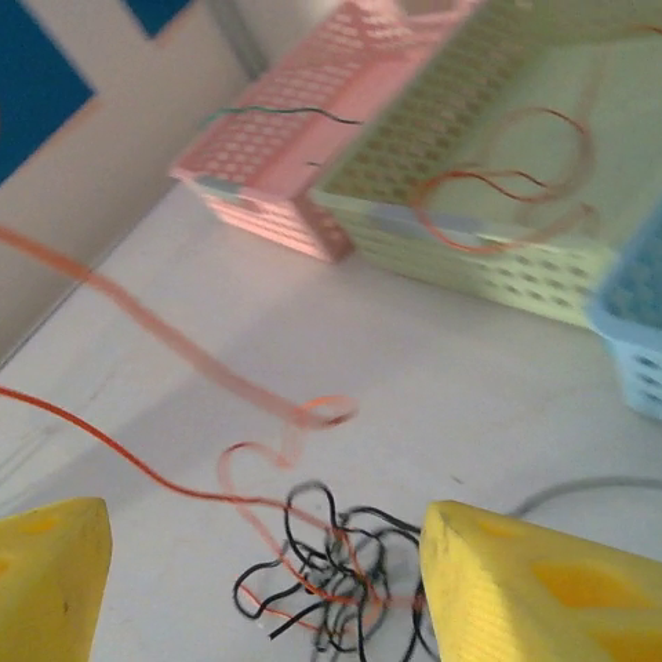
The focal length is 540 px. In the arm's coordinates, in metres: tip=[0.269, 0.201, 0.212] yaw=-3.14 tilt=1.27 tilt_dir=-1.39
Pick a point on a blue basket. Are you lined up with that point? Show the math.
Blue basket: at (644, 309)
Going straight down, the gripper lands: below the picture
Gap right in the picture ≈ 0.111 m
Gap up in the picture ≈ 0.138 m
Picture right, in the arm's axes = (cos(yaw), sin(yaw)) = (cos(-3.14), sin(-3.14)) = (-1.000, -0.002)
Picture up, in the arm's axes = (-sin(yaw), cos(yaw)) = (0.002, -1.000)
Move = gap right · picture right + gap up · picture up = 0.111 · (-1.000, -0.002) + 0.138 · (0.002, -1.000) = (-0.111, -0.138) m
New position = tip + move = (0.269, 0.201) + (-0.111, -0.138) = (0.158, 0.063) m
Distance to move = √((-0.111)² + (-0.138)²) = 0.177 m
Lined up (within 0.02 m)? 0.177 ≥ 0.02, so no
